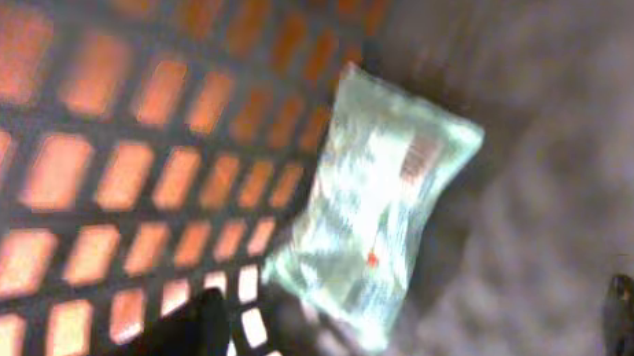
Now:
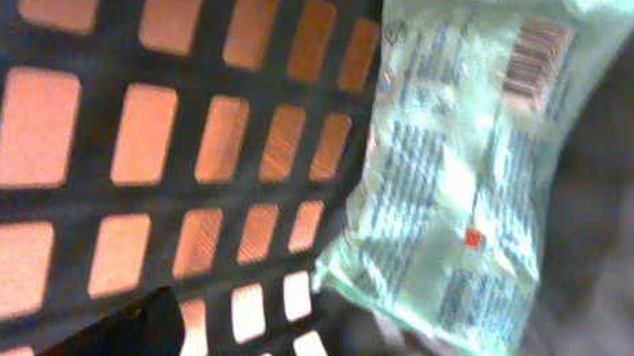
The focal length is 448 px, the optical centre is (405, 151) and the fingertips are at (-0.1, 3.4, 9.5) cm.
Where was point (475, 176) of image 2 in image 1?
[377, 223]
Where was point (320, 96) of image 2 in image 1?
[285, 155]
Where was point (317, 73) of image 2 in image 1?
[287, 141]
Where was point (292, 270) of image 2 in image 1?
[247, 264]
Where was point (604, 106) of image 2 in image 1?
[458, 188]
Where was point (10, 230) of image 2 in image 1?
[89, 232]
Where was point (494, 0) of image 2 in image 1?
[401, 117]
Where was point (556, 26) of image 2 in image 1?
[432, 142]
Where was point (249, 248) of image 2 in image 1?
[222, 249]
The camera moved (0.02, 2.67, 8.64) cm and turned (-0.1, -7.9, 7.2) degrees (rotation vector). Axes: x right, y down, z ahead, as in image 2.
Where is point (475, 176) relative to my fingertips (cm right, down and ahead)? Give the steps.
Same point in image 1: (377, 223)
Lens distortion: small
Corrected for the turn = (377, 223) rotated by (0.1, 7.9, -7.2) degrees = (448, 221)
Disparity in y = 221 - 176 = 45 px
Pixels from centre = 221 - 151 = 70 px
Depth = (focal length * move down - pixels from centre * move ahead) / disparity = (448 * 2.67 - 70 * 8.64) / 45 = (1196.16 - 604.8) / 45 = 591.36 / 45 = 13.1 cm
Right of the camera = (x - centre x) * depth / focal length = (475 - 405) * 13.1 / 448 = 2.0 cm
Down from the camera = (y - centre y) * depth / focal length = (176 - 151) * 13.1 / 448 = 0.7 cm
Offset = (right, down, depth) - fingertips = (2.0, 0.7, 13.1) - (-0.1, 3.4, 9.5) = (2.1, -2.7, 3.6) cm
Would closing now pinch that exact spot? no
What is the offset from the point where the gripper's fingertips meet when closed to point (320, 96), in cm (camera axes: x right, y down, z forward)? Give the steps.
Same point in image 1: (285, 155)
Lens distortion: small
Corrected for the turn = (285, 155) rotated by (0.1, 7.9, -7.2) degrees = (350, 165)
Disparity in y = 165 - 96 = 69 px
Pixels from centre = 165 - 151 = 14 px
Depth = (focal length * move down - pixels from centre * move ahead) / disparity = (448 * 2.67 - 14 * 8.64) / 69 = (1196.16 - 120.96) / 69 = 1075.2 / 69 = 15.6 cm
Right of the camera = (x - centre x) * depth / focal length = (320 - 405) * 15.6 / 448 = -3.0 cm
Down from the camera = (y - centre y) * depth / focal length = (96 - 151) * 15.6 / 448 = -1.9 cm
Offset = (right, down, depth) - fingertips = (-3.0, -1.9, 15.6) - (-0.1, 3.4, 9.5) = (-2.9, -5.3, 6.1) cm
Would closing now pinch that exact spot? no
